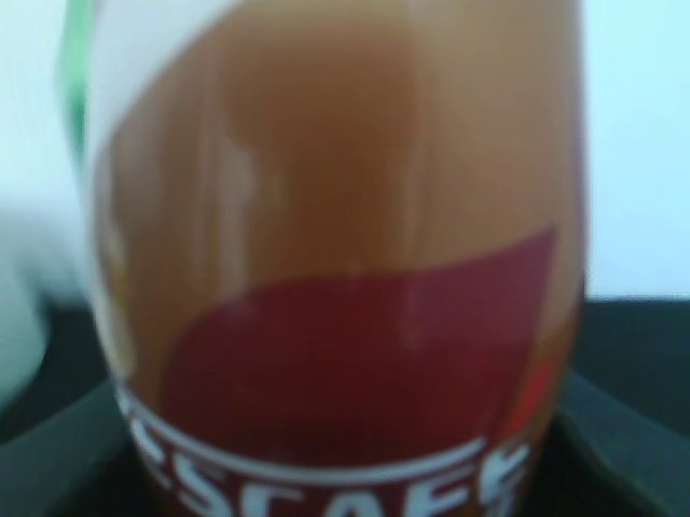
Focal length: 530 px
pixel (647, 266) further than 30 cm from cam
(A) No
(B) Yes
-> B
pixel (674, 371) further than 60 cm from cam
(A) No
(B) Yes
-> A
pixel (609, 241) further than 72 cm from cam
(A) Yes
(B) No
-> B
